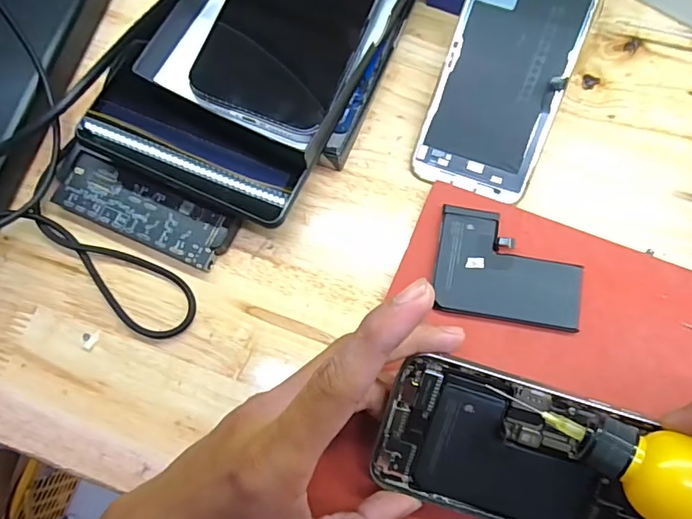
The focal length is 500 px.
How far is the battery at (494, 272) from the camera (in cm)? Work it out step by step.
Endpoints: (435, 256), (582, 281)
True span ~ 7.8 cm
Span in pixels = sqrt((582 - 435)**2 + (281 - 256)**2) = 149 px
Depth = focal length * true span / span in pixels = 500 * 7.8 / 149 = 26.2 cm
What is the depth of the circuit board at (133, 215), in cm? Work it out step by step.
Endpoints: (59, 172), (226, 251)
True span ~ 10.4 cm
Span in pixels = sqrt((226 - 59)**2 + (251 - 172)**2) = 185 px
Depth = focal length * true span / span in pixels = 500 * 10.4 / 185 = 28.1 cm
